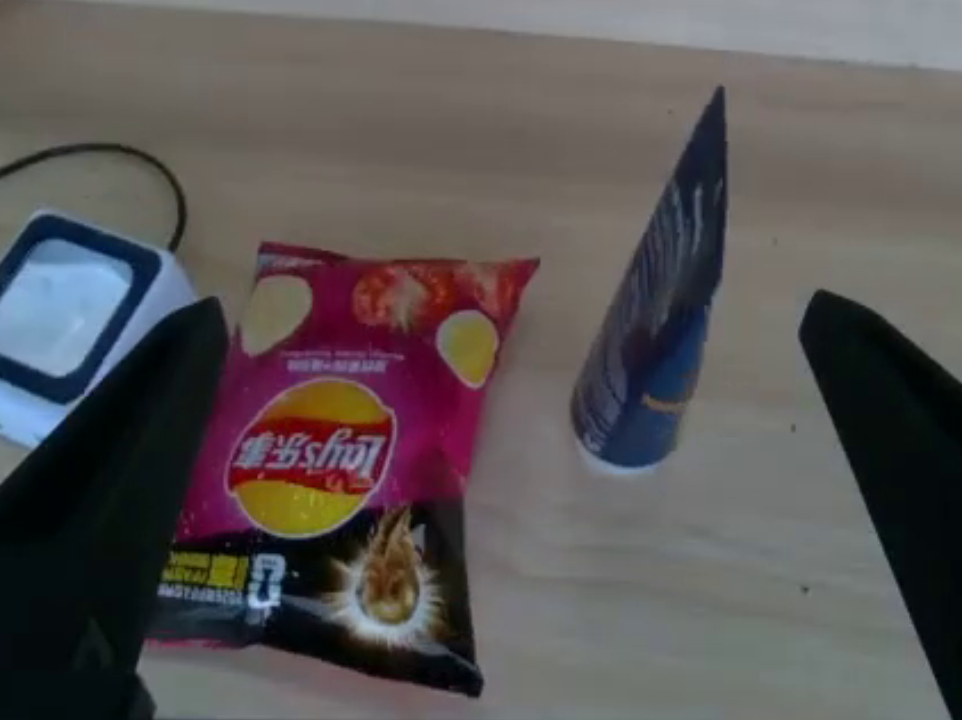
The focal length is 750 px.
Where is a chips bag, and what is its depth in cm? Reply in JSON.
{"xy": [318, 568], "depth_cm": 30.8}
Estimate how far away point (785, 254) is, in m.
0.466
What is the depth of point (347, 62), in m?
0.562
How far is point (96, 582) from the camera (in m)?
0.075
